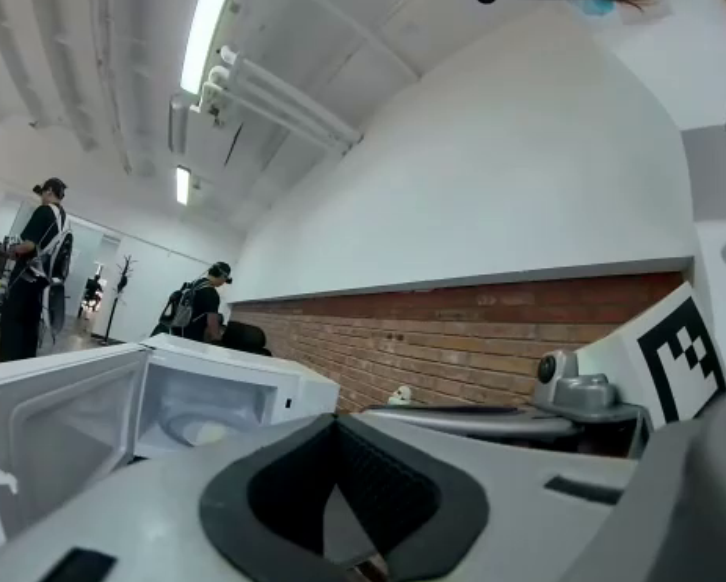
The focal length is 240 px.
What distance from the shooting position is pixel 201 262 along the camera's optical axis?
13.412ft

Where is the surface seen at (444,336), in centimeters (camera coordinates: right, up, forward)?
(34.7, -19.0, 98.5)

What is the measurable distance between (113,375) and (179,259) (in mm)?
4842

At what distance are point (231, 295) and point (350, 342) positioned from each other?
3.64m

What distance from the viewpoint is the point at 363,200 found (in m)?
1.54

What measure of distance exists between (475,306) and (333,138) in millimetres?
1862

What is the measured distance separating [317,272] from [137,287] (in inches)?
158.83

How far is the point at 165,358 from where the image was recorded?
1.166 ft

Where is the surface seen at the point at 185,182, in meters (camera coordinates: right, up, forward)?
(-2.667, 1.708, 2.858)

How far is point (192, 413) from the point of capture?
1.715ft

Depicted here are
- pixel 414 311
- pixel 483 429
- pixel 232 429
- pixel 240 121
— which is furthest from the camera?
pixel 240 121

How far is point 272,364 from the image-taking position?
1.829 ft

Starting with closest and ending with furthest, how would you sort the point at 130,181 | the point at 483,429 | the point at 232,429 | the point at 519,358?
the point at 483,429
the point at 232,429
the point at 519,358
the point at 130,181

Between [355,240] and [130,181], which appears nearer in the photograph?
[355,240]

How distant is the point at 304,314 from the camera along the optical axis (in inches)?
76.82

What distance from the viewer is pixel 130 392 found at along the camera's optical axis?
0.28 meters

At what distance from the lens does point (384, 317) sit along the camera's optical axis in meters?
1.27

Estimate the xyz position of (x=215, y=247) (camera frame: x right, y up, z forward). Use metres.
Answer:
(-3.038, 0.941, 4.310)

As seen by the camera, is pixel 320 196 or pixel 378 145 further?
pixel 320 196

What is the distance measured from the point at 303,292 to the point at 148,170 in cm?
450.8

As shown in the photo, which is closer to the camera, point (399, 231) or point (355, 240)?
point (399, 231)

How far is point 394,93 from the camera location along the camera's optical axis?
5.598 ft

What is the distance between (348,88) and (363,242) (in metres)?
1.52
